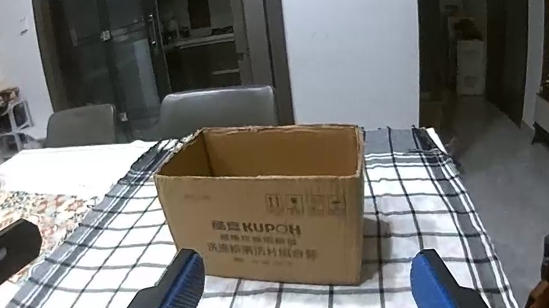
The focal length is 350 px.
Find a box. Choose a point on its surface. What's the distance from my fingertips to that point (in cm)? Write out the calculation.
Where the fingertips would meet: at (310, 254), depth: about 12.9 cm
Box: at (268, 215), depth: about 36.3 cm
Forward = object depth - fingertip depth = 36.3 - 12.9 = 23.4 cm
Right of the fingertips: about -4.2 cm
Down from the fingertips: about 2.4 cm
Straight-line distance = sqrt(forward^2 + right^2 + down^2) = sqrt(23.4^2 + (-4.2)^2 + 2.4^2) = 23.9 cm
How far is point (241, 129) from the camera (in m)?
0.49
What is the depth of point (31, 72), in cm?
170.3
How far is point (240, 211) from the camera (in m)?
0.37
